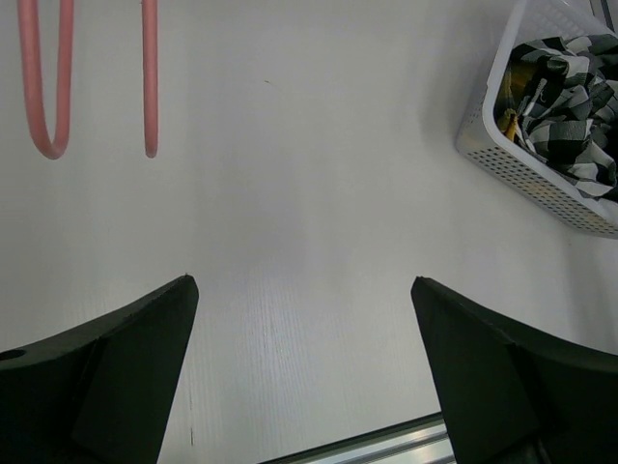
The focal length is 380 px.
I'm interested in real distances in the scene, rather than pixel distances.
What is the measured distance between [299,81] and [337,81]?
5.2 cm

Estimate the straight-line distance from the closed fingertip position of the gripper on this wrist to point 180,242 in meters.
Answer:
0.283

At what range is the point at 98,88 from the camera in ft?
1.289

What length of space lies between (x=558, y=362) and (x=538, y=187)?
1.731ft

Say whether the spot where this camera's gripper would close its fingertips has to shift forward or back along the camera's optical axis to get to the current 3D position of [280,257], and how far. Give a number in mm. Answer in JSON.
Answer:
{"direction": "forward", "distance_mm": 281}

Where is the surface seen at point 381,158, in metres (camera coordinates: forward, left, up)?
(0.493, -0.094, 0.102)

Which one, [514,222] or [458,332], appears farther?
[514,222]

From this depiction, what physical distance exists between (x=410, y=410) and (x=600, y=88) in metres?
0.461

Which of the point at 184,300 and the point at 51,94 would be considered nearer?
the point at 184,300

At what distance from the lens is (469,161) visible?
21.29 inches

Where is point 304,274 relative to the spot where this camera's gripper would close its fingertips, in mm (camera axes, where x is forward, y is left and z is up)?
(287, 5, -25)

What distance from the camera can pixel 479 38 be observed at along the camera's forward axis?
1.920 ft

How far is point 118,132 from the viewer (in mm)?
392

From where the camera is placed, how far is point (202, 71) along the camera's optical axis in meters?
0.432

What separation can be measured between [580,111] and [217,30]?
0.447 meters

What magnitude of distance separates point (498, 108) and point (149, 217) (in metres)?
0.433

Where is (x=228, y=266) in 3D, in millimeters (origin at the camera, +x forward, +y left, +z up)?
(409, 89, -33)

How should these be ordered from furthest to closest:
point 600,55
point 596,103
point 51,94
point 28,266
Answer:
1. point 600,55
2. point 596,103
3. point 51,94
4. point 28,266

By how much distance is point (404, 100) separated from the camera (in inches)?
20.43

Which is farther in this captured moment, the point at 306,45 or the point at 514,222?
the point at 514,222

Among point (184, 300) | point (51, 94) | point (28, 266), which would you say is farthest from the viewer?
point (51, 94)

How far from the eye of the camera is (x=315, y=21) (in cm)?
49.2

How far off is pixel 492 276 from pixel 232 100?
418 millimetres

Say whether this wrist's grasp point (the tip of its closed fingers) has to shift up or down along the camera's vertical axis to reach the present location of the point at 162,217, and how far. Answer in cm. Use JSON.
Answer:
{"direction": "up", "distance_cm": 3.8}

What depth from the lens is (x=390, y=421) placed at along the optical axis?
17.47 inches

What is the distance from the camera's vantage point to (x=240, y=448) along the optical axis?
38.6 cm

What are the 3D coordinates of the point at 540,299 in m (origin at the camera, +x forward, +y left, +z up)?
(0.547, -0.337, -0.093)
